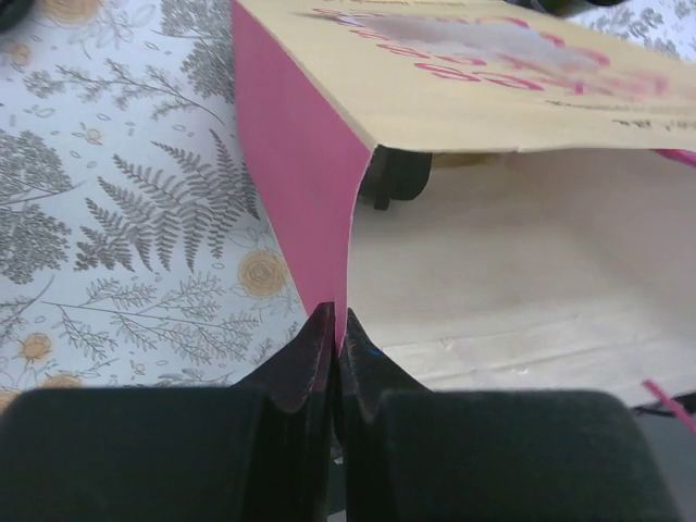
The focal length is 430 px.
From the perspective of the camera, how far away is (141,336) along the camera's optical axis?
333 millimetres

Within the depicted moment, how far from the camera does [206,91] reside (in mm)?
322

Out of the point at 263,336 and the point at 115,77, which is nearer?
the point at 115,77

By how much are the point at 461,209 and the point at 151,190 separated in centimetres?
23.4

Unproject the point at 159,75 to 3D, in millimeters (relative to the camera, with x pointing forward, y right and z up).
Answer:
(310, -132, 139)

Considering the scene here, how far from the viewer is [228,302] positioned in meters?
0.350

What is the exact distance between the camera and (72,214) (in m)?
0.306

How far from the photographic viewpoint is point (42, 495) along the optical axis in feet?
0.094

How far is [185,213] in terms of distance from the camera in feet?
1.083

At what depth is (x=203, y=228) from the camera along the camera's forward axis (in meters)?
0.336

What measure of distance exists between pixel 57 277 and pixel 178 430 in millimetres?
339

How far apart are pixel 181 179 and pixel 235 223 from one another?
0.052 m

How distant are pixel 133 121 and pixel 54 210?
8.5cm

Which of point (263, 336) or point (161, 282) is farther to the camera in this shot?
point (263, 336)

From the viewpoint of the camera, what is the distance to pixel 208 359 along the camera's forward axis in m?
0.352

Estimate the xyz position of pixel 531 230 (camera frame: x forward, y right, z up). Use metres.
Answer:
(0.297, 0.134, 0.024)

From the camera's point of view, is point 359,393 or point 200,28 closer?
point 359,393
